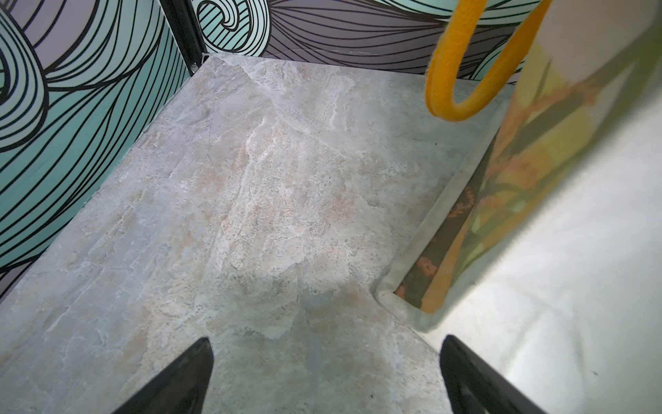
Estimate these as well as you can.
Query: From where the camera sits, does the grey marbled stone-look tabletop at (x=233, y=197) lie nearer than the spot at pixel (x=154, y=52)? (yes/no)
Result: yes
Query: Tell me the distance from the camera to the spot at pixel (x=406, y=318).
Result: Approximately 15.0 cm.
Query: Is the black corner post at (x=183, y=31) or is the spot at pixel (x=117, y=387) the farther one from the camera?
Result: the black corner post at (x=183, y=31)
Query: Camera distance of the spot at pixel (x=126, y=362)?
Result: 14.2 cm or so.
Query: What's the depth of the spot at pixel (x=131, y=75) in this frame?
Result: Somewhere near 29.8 cm.
